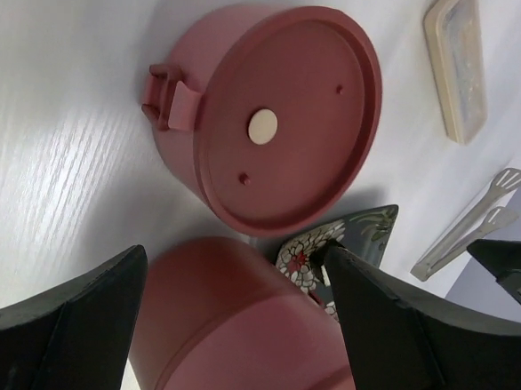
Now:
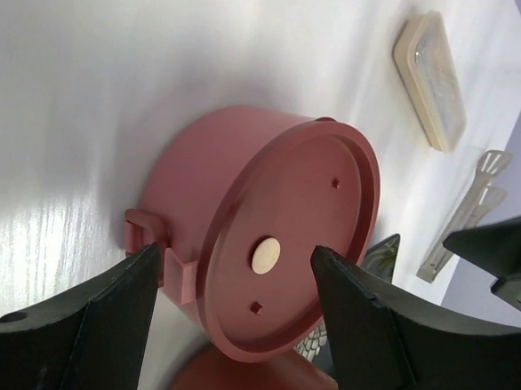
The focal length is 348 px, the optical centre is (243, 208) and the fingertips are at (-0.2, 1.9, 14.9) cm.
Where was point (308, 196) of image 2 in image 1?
[311, 88]
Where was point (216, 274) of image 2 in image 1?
[213, 123]
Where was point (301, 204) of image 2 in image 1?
[304, 93]
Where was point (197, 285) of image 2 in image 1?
[197, 118]
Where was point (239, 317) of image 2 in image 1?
[228, 179]
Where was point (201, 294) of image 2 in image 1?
[198, 129]
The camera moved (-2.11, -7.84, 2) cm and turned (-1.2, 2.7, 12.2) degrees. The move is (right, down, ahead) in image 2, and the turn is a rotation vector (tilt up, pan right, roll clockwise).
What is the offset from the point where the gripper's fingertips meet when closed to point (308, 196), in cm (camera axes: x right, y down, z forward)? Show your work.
Match in image 1: (311, 88)
Lens distortion: small
With the camera's turn undone = (311, 88) rotated by (1.2, -2.7, -12.2) degrees = (267, 71)
Shift in y = 71 − 196 = -125 px
Pixels from centre = 71 − 208 = -137 px
Depth = (focal length × move down − pixels from centre × move ahead) / shift = (348 × (-7.84) − (-137) × 2) / (-125) = (-2728.32 − (-274)) / (-125) = -2454.32 / (-125) = 19.6 cm
Right of the camera = (x − centre x) × depth / focal length = (308 − 243) × 19.6 / 348 = 3.7 cm
Down from the camera = (y − centre y) × depth / focal length = (196 − 208) × 19.6 / 348 = -0.7 cm
Offset = (right, down, depth) − fingertips = (3.7, -0.7, 19.6) − (-0.2, 1.9, 14.9) = (3.9, -2.6, 4.7) cm
Would closing now pinch that exact spot? no
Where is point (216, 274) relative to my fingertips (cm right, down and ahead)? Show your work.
Match in image 1: (213, 123)
Lens distortion: small
With the camera's turn undone = (213, 123) rotated by (1.2, -2.7, -12.2) degrees = (178, 125)
Shift in y = 125 − 274 = -149 px
Pixels from centre = 125 − 208 = -83 px
Depth = (focal length × move down − pixels from centre × move ahead) / shift = (348 × (-7.84) − (-83) × 2) / (-149) = (-2728.32 − (-166)) / (-149) = -2562.32 / (-149) = 17.2 cm
Right of the camera = (x − centre x) × depth / focal length = (216 − 243) × 17.2 / 348 = -1.3 cm
Down from the camera = (y − centre y) × depth / focal length = (274 − 208) × 17.2 / 348 = 3.3 cm
Offset = (right, down, depth) − fingertips = (-1.3, 3.3, 17.2) − (-0.2, 1.9, 14.9) = (-1.1, 1.4, 2.3) cm
Would closing now pinch that exact spot? no
